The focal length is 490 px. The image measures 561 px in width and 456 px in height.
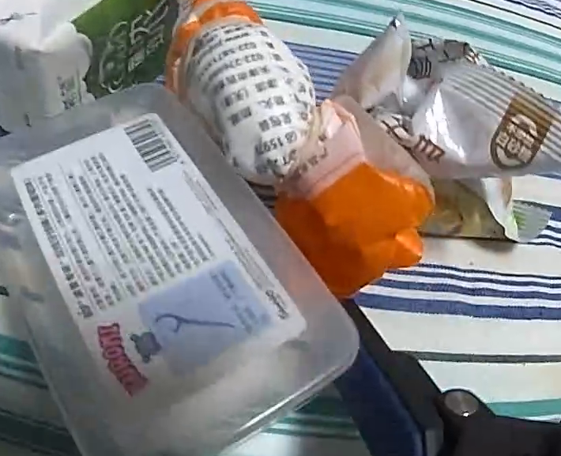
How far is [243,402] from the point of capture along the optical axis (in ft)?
0.276

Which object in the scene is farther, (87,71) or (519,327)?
(519,327)

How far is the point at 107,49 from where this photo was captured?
0.395 feet

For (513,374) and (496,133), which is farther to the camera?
(513,374)

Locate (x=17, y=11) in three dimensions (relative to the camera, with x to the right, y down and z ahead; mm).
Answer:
(-69, -59, 107)

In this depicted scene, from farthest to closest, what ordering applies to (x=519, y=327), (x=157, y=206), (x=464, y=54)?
(x=519, y=327) → (x=464, y=54) → (x=157, y=206)

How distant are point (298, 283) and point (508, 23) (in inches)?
9.21

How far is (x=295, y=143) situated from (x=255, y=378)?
0.048 metres

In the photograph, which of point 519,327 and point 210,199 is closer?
point 210,199

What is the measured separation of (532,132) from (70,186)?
109 millimetres

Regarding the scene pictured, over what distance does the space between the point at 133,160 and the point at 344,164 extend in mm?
47

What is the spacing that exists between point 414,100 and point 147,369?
0.091 metres

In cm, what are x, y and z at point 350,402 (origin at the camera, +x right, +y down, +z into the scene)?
(1.8, 4.1, 10.8)

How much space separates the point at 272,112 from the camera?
0.331 ft

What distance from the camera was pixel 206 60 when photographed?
4.26 inches

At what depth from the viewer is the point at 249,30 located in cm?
11.2

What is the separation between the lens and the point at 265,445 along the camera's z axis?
4.45 inches

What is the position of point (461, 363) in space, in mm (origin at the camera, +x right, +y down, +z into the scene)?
(55, 40, 133)

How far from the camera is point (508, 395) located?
0.429ft

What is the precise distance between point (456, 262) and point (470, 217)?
1.7 centimetres

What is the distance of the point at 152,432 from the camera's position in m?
0.078

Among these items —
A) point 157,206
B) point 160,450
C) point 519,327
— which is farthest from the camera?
point 519,327

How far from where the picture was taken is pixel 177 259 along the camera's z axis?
0.094m
